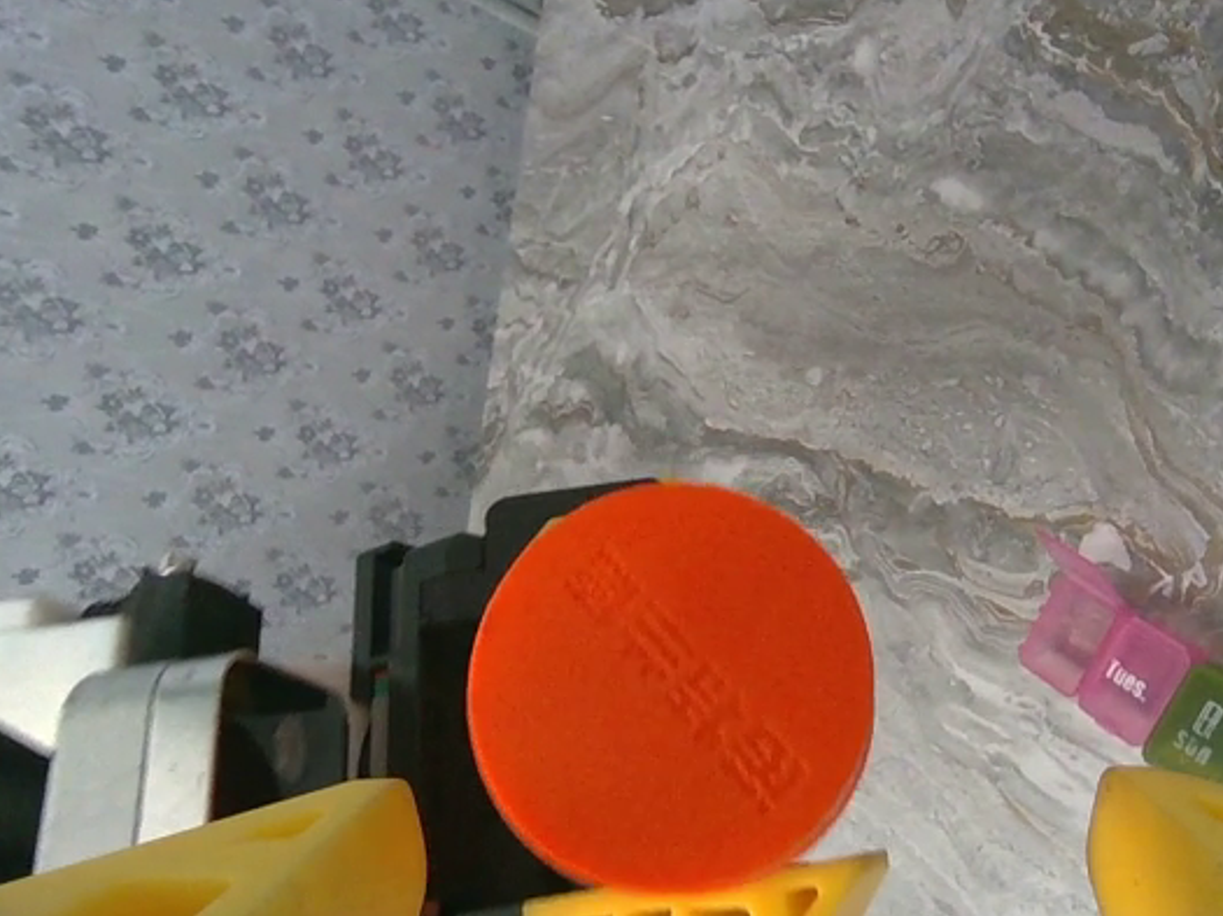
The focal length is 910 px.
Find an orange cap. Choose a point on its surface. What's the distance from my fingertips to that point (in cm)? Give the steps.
Where the fingertips would meet: at (756, 818), depth ≈ 9.3 cm
Orange cap: at (674, 665), depth ≈ 10.9 cm
Forward = object depth - fingertip depth = 10.9 - 9.3 = 1.6 cm
Right of the fingertips ≈ -1.0 cm
Down from the fingertips ≈ -1.2 cm
Distance = √(forward² + right² + down²) = √(1.6² + (-1.0)² + (-1.2)²) = 2.2 cm
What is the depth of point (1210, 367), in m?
0.335
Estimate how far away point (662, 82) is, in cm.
61.4
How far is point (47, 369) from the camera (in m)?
0.597
